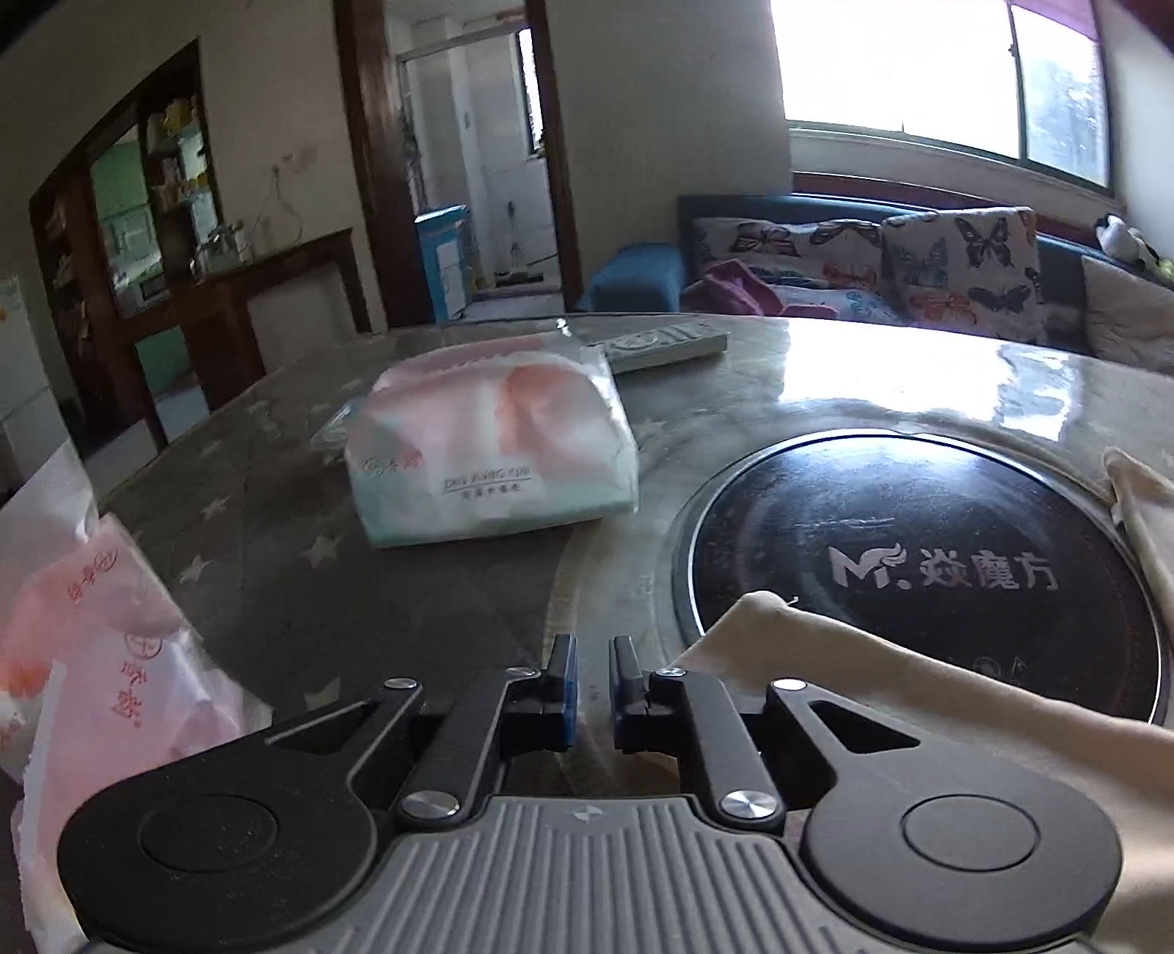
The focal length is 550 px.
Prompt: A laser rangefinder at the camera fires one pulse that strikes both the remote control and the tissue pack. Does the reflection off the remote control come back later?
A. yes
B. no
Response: A

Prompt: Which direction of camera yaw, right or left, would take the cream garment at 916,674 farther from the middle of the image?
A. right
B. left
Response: B

